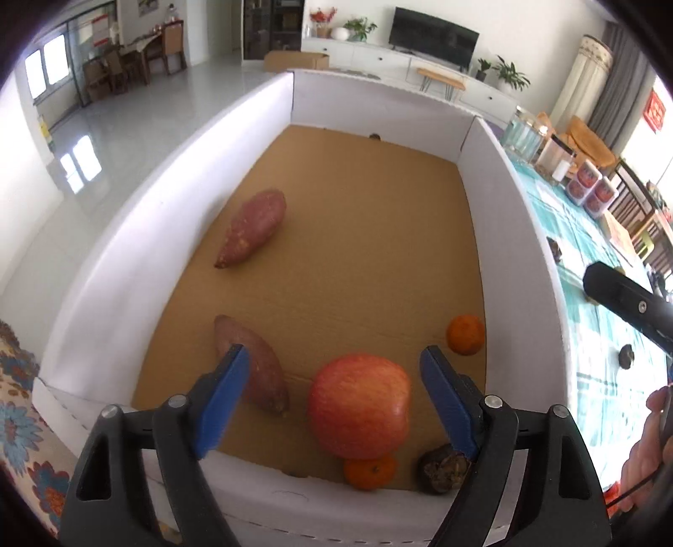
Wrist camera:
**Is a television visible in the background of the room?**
Yes, it is.

**From the camera's point of view, which is nearer: the surface at (444, 277) or the surface at (334, 472)? Reply in plain English.**
Between the surface at (444, 277) and the surface at (334, 472), the one that comes first in depth is the surface at (334, 472).

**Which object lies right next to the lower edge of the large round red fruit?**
A small orange citrus fruit.

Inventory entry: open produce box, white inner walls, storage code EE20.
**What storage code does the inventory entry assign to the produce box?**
The storage code assigned to the produce box is EE20.

**What distance is the surface at (253, 216) from the camera at, in mm? Roughly is fine. Reply in plain English.**
The surface at (253, 216) is at a depth of 220 millimeters.

**At what distance from the camera does the small pebbled orange mandarin at pixel (370, 471) appear, in mm? Roughly is fine. Reply in plain English.**
Seen from the camera, the small pebbled orange mandarin at pixel (370, 471) lies at a depth of 124 millimeters.

**Which of the white-walled cardboard box at pixel (511, 236) and the big red-orange apple at pixel (360, 406) is at the front, depth-wise? Reply in plain English.**
In the depth comparison of the white-walled cardboard box at pixel (511, 236) and the big red-orange apple at pixel (360, 406), the closer one is the big red-orange apple.

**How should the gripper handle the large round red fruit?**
Gently, around its sides, to avoid bruising.

